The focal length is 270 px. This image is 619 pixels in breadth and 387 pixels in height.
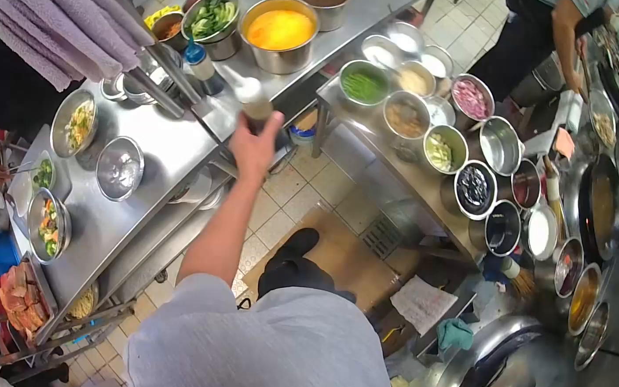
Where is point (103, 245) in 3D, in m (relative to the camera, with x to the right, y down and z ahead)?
(-0.596, 0.161, 0.608)

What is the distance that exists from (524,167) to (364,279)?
40.02 inches

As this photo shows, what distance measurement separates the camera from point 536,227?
0.604 meters

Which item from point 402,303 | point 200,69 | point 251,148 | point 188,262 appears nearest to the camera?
point 188,262

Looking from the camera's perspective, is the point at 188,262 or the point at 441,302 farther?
the point at 441,302

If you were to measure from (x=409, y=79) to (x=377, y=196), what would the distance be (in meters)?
0.680

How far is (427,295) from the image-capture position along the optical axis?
85.4 centimetres

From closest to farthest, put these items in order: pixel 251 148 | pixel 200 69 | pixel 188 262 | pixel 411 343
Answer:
pixel 188 262 < pixel 251 148 < pixel 200 69 < pixel 411 343

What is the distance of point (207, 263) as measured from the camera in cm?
39.9

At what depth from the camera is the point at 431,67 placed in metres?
0.708

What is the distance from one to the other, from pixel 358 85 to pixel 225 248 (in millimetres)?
567

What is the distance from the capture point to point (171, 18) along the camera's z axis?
2.066 ft

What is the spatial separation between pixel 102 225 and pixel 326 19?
89.1 cm

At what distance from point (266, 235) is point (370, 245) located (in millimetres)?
582

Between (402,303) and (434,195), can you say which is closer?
(434,195)

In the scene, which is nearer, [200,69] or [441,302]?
[200,69]

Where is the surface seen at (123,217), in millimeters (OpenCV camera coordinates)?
(-509, 73, 616)

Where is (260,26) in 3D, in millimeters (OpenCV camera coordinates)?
(-123, -448, 615)

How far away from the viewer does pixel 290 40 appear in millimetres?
586

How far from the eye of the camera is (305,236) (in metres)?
1.448

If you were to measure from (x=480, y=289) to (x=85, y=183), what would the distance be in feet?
4.189

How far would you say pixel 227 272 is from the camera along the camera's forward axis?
0.429 metres

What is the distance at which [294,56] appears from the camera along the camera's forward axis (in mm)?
643
